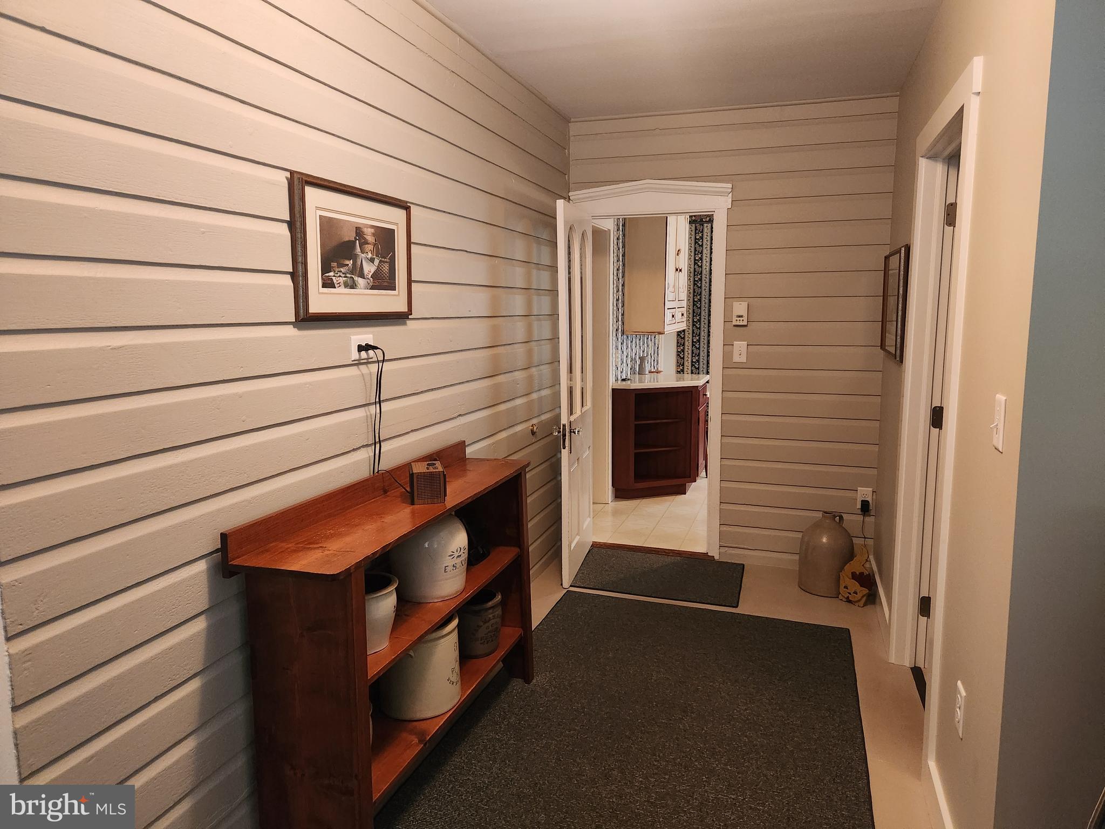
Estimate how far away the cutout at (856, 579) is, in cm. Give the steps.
Edges: (865, 546), (845, 602)
Physical size ≈ 29.2 cm
Apparent size = sqrt((865 - 845)^2 + (602 - 546)^2) = 59 px
Focal length ≈ 730 px
Distance from the camera = focal length * physical size / apparent size = 730 * 29.2 / 59 = 361.3 cm
